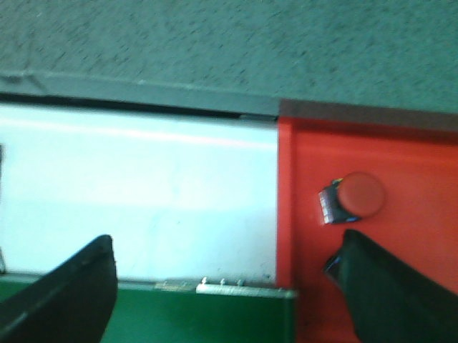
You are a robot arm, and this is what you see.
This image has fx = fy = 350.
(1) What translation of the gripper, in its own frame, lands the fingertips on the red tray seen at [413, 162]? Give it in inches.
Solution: Right 7.6 inches, down 2.4 inches, forward 10.1 inches.
